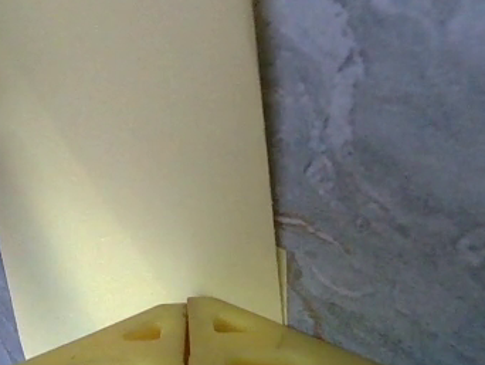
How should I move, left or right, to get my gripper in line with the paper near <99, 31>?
left
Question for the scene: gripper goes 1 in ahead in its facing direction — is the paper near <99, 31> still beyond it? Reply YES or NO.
NO
